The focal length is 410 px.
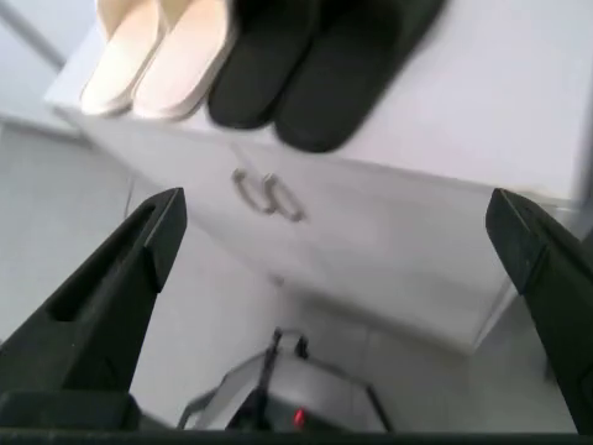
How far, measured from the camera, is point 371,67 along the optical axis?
358 millimetres

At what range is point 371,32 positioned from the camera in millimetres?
366

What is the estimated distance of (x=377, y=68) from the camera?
0.36 meters

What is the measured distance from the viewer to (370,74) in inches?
14.06

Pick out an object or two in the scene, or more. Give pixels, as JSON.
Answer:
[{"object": "handles", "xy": [274, 197]}]

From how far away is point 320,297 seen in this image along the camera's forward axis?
0.91 m
